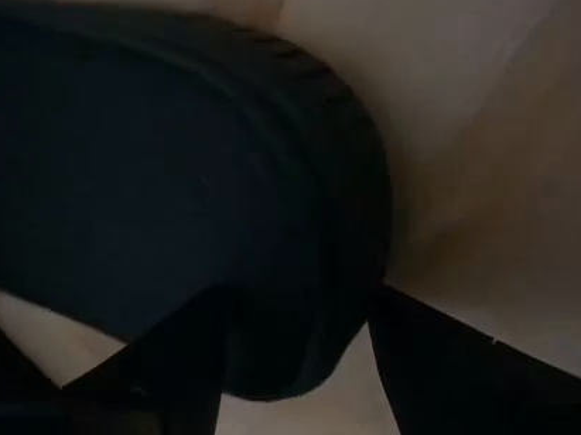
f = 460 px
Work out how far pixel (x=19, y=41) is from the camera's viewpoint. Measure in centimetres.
11.1 cm.
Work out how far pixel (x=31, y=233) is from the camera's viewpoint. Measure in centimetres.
13.9 cm.
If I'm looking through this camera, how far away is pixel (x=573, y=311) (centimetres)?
9.8 cm.
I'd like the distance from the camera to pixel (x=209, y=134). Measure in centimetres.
9.2 cm.
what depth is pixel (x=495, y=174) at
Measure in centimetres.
9.5 cm.
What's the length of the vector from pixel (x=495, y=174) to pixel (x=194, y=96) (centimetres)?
6.2 cm.
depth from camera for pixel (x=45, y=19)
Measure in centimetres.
10.7 cm.
